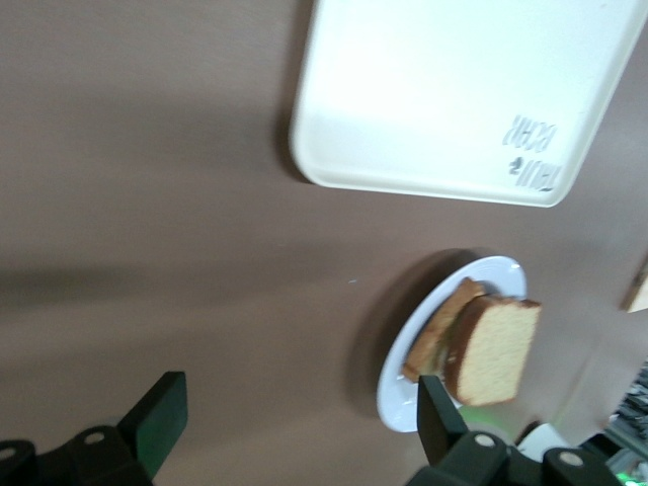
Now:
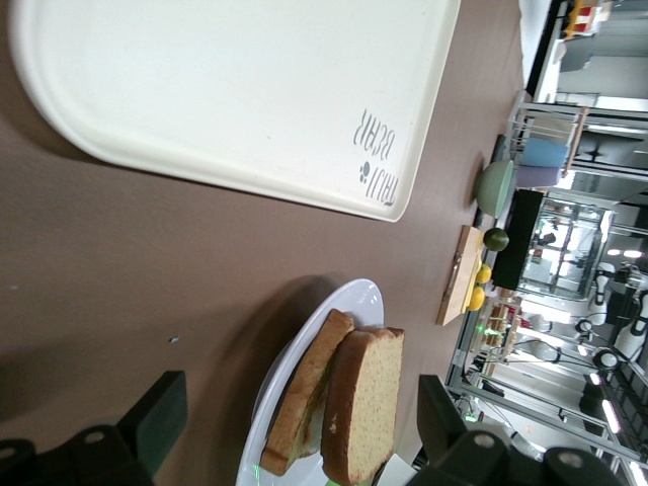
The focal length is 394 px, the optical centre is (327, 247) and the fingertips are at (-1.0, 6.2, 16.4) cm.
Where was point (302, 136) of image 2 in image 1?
[450, 149]
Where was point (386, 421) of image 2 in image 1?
[506, 372]
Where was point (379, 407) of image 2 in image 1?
[497, 358]
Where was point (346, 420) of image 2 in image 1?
[460, 357]
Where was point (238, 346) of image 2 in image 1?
[393, 292]
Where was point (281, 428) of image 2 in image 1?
[416, 353]
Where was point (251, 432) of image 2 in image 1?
[393, 349]
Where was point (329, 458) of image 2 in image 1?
[448, 379]
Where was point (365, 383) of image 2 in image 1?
[482, 335]
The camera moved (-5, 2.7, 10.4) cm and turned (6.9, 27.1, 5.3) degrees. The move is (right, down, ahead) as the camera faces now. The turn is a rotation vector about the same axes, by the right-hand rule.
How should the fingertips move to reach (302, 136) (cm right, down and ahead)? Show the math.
In image 1: (450, 149)
Lens distortion: small
Corrected for the turn = (450, 149) rotated by (-6.9, -27.1, -5.3) degrees = (252, 199)
Parallax in y = 199 - 136 = 63 px
Pixels from centre = 199 - 247 = -48 px
Depth = (focal length · move down - pixels from centre · move ahead) / parallax = (394 · 2.7 - (-48) · 10.4) / 63 = (1063.8 - (-499.2)) / 63 = 1563 / 63 = 24.8 cm
Right of the camera = (x - centre x) · depth / focal length = (302 - 327) · 24.8 / 394 = -1.6 cm
Down from the camera = (y - centre y) · depth / focal length = (136 - 247) · 24.8 / 394 = -7.0 cm
Offset = (right, down, depth) - fingertips = (-1.6, -7.0, 24.8) - (-1.0, 6.2, 16.4) = (-0.6, -13.2, 8.4) cm
Is that point where the fingertips would close? no
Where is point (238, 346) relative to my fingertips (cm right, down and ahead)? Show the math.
In image 1: (393, 292)
Lens distortion: small
Corrected for the turn = (393, 292) rotated by (-6.9, -27.1, -5.3) degrees = (208, 346)
Parallax in x = 208 - 238 = -30 px
Pixels from centre = 208 - 327 = -119 px
Depth = (focal length · move right - pixels from centre · move ahead) / parallax = (394 · (-5) - (-119) · 10.4) / (-30) = (-1970 - (-1237.6)) / (-30) = -732.4 / (-30) = 24.4 cm
Right of the camera = (x - centre x) · depth / focal length = (238 - 327) · 24.4 / 394 = -5.5 cm
Down from the camera = (y - centre y) · depth / focal length = (346 - 247) · 24.4 / 394 = 6.1 cm
Offset = (right, down, depth) - fingertips = (-5.5, 6.1, 24.4) - (-1.0, 6.2, 16.4) = (-4.5, -0.1, 8.0) cm
Is that point where the fingertips would close? no
